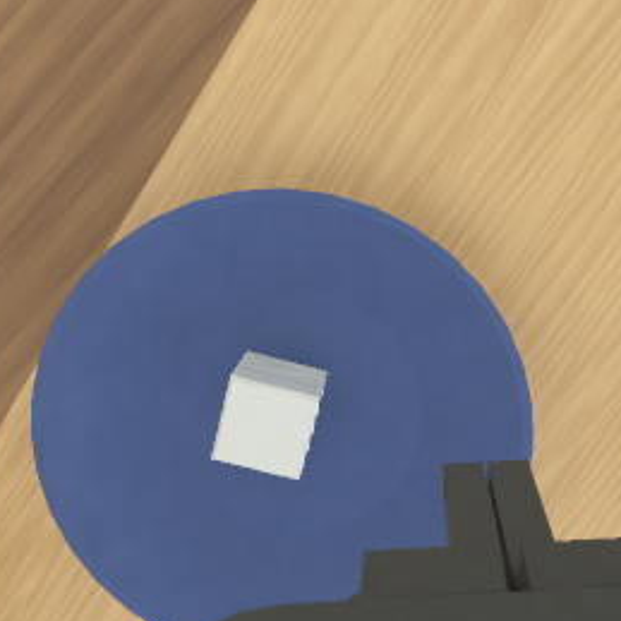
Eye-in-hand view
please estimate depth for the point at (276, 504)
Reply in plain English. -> Approximately 0.27 m.
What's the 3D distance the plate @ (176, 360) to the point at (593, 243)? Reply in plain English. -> My estimate is 0.14 m.
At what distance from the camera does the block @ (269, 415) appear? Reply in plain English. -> Around 0.24 m.
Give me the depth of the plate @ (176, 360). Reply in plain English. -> I'd estimate 0.27 m.
